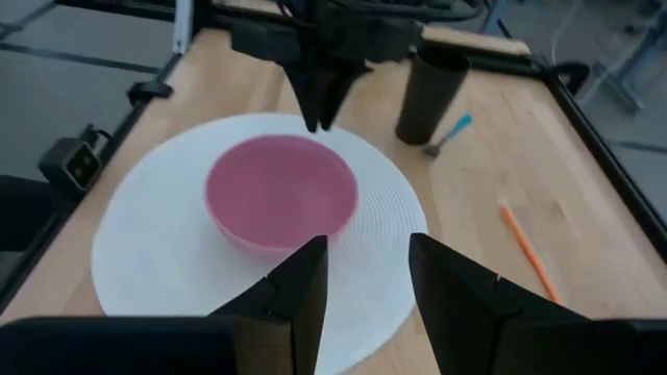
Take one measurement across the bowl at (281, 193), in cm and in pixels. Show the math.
True size ≈ 14.7 cm
Opposite edges: (205, 193), (357, 193)
Size in the image = 357 - 205 = 152 px
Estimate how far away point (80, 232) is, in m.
0.35
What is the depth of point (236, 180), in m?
0.36
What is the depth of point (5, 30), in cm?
200.2
